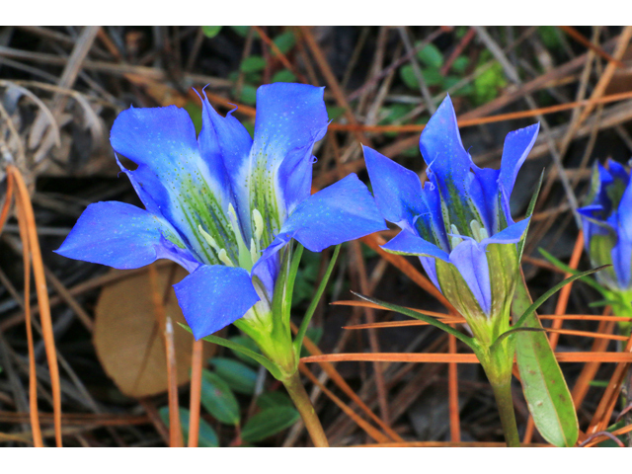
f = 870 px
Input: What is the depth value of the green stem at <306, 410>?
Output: 131mm
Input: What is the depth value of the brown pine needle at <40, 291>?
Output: 160mm
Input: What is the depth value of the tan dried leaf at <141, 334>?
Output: 193mm
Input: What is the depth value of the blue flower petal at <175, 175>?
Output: 133mm
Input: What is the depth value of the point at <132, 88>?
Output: 225mm
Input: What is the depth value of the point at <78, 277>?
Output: 213mm
